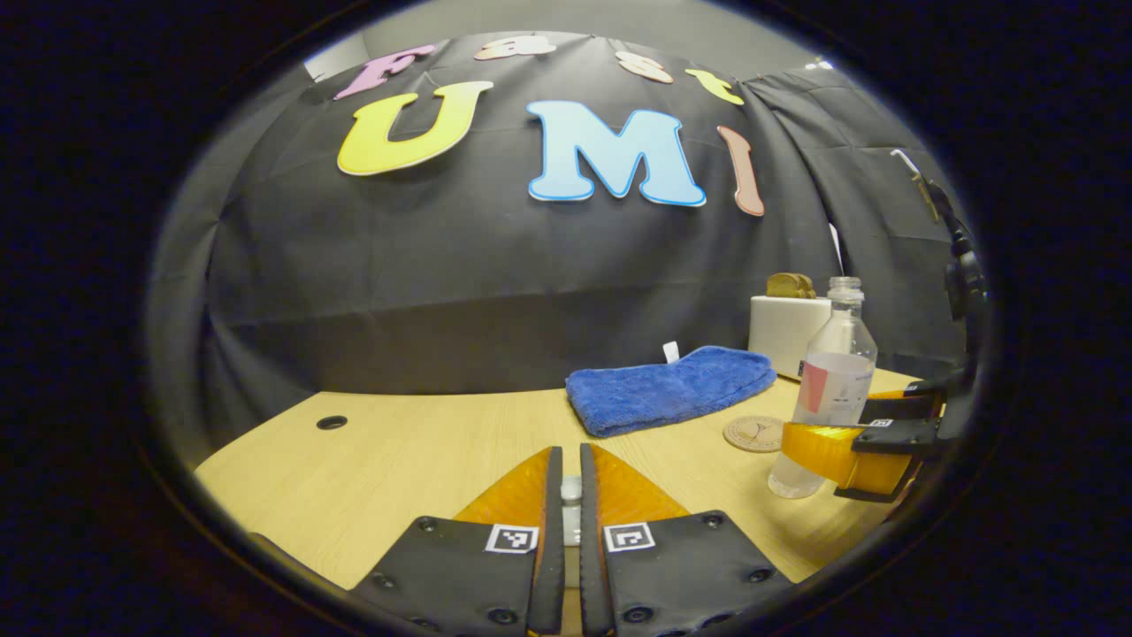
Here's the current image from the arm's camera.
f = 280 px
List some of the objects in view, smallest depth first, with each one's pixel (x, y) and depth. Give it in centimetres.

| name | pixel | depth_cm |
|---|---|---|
| round wooden coaster | [753, 433] | 26.2 |
| blue towel | [608, 402] | 36.0 |
| blue letter | [569, 128] | 45.7 |
| pink letter | [748, 200] | 53.8 |

